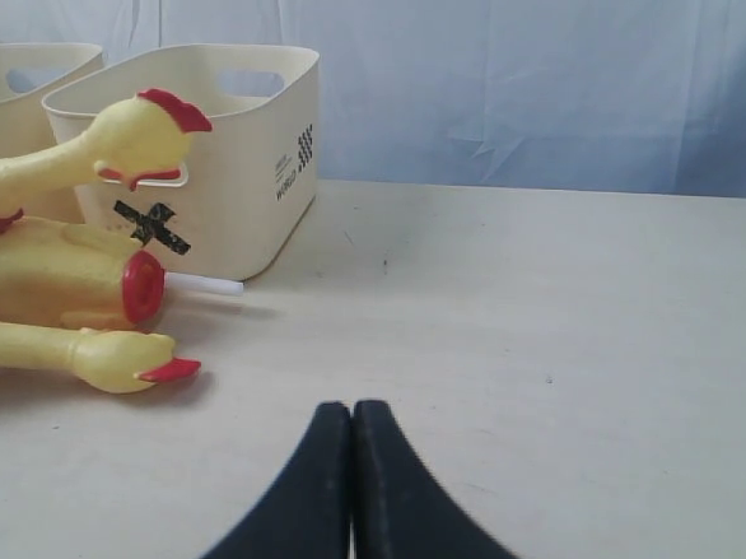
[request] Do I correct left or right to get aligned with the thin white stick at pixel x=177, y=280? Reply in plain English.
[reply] To bring the tool in line with the thin white stick at pixel x=177, y=280, nudge it left.
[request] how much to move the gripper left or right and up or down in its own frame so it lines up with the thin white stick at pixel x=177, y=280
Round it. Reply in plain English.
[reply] To line the gripper up with the thin white stick at pixel x=177, y=280 in its own frame, it should move 14cm to the left and 11cm down.
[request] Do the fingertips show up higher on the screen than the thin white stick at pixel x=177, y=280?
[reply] No.
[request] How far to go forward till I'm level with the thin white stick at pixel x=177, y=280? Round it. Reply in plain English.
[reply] To be level with the thin white stick at pixel x=177, y=280, the gripper must still advance 37cm.
